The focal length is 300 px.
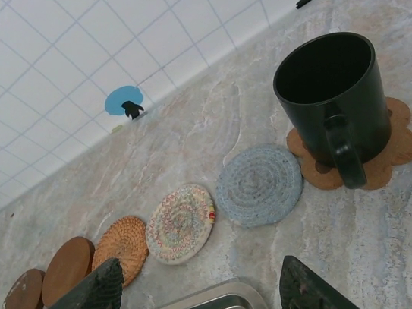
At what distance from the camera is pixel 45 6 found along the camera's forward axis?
1.553ft

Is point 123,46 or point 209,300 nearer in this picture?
point 209,300

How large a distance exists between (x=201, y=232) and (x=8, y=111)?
507mm

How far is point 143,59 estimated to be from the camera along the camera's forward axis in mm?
560

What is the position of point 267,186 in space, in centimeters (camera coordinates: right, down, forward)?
(6.7, 3.5, 33.1)

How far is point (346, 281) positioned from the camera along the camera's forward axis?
24.3 cm

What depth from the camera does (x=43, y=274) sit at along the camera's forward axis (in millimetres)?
470

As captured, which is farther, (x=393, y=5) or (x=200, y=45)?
(x=200, y=45)

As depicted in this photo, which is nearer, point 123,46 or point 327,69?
point 327,69

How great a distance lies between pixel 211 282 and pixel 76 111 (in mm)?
474

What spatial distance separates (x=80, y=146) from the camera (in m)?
0.69

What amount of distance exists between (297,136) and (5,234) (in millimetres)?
686

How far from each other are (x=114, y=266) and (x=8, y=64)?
0.59 m

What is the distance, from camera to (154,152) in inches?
19.71

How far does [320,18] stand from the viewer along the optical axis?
0.45 metres

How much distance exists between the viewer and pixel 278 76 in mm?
273

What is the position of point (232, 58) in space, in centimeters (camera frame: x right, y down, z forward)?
(4.6, -16.6, 52.4)
